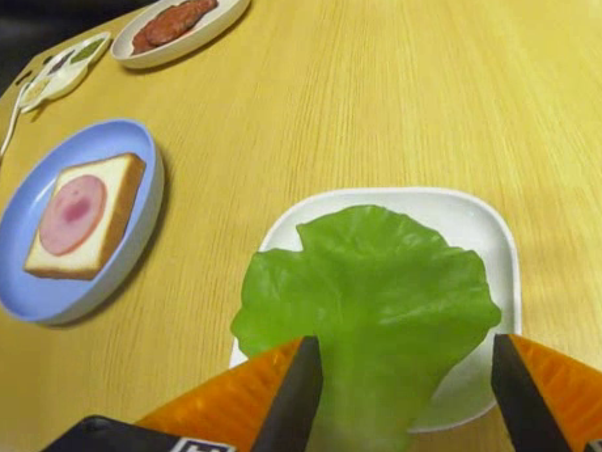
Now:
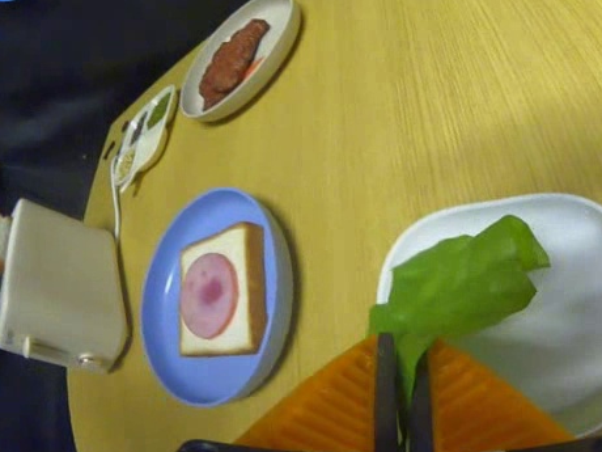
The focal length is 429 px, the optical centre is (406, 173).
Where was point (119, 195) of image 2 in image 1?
[18, 116]
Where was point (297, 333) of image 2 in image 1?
[144, 267]
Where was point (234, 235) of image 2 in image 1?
[118, 163]
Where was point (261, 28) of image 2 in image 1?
[210, 3]
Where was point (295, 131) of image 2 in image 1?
[204, 94]
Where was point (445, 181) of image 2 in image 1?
[323, 156]
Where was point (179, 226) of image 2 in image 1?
[70, 146]
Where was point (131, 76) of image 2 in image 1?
[73, 16]
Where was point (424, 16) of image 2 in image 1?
[356, 28]
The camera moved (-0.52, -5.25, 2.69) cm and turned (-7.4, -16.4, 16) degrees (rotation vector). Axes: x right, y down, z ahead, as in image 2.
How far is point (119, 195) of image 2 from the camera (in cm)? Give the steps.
Same point in image 1: (18, 116)
Lens distortion: too large to triangulate
Estimated depth ~ 57.0 cm
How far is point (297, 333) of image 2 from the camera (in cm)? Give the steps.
Same point in image 1: (144, 267)
Lens distortion: too large to triangulate
Estimated depth ~ 27.6 cm
